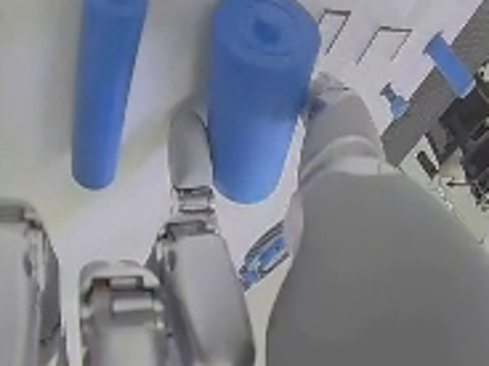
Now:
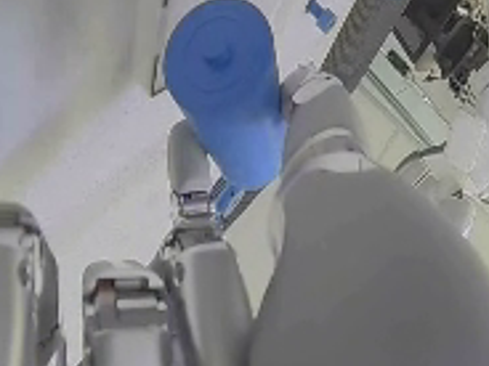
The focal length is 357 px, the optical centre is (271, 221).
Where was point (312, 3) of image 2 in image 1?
[387, 88]
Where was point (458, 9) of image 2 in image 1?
[488, 119]
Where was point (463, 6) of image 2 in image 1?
out of view
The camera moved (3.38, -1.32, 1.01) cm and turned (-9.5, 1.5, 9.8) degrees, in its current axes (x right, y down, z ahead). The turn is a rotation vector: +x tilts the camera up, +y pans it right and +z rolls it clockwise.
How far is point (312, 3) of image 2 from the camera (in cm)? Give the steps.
Match in image 1: (387, 88)
Lens distortion: too large to triangulate
Estimated depth ≈ 22.6 cm
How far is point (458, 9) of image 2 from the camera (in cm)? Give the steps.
Match in image 1: (488, 119)
Lens distortion: too large to triangulate
Estimated depth ≈ 160.9 cm
